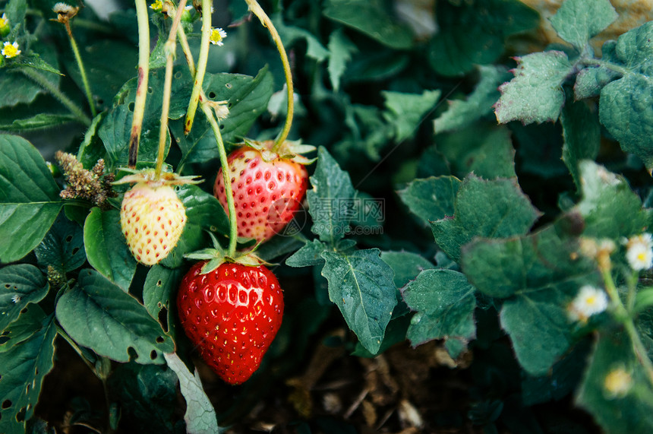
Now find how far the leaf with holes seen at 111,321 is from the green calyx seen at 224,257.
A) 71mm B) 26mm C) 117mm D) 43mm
D
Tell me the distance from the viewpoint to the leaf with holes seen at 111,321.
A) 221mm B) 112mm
A
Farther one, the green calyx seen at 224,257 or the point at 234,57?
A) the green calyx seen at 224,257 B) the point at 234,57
B
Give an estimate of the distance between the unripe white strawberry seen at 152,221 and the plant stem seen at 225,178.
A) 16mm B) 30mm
B
